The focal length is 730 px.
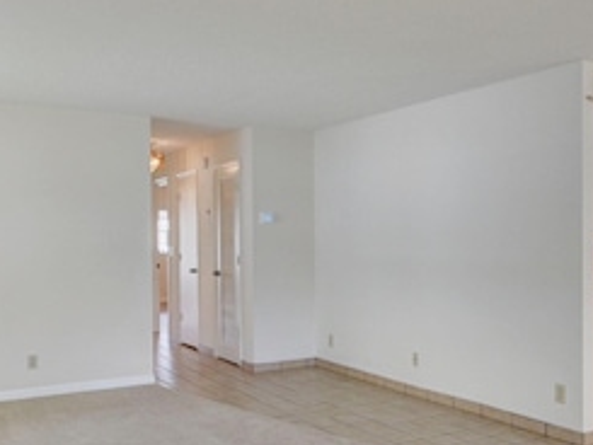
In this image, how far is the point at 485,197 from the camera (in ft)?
17.5

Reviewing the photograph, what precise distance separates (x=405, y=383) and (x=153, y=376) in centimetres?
226

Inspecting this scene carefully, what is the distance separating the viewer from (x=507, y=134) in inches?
200

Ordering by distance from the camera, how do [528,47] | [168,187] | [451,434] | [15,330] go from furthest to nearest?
[168,187], [15,330], [451,434], [528,47]

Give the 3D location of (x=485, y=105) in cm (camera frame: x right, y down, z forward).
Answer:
(143, -88, 530)

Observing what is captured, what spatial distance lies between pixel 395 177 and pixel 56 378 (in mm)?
3338

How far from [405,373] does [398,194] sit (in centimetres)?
155

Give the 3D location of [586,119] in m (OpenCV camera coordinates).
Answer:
(1.85, -0.66, 4.42)

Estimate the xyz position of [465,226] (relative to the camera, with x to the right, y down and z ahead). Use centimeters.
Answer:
(133, 2, 552)

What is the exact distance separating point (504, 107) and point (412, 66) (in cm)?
91

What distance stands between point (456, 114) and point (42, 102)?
3351 millimetres

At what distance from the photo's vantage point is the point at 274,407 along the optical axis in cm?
580

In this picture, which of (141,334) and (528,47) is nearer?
(528,47)

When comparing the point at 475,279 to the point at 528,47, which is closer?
the point at 528,47

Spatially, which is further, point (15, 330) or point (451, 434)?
point (15, 330)

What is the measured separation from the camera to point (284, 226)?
737 centimetres

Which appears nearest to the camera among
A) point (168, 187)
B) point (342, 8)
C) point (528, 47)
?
point (342, 8)

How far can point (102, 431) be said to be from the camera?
203 inches

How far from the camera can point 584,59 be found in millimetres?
4302

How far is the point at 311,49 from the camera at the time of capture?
4200 mm

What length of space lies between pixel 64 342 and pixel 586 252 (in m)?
4.33

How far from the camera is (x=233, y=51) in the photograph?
14.0 feet

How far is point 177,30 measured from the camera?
3.84 m
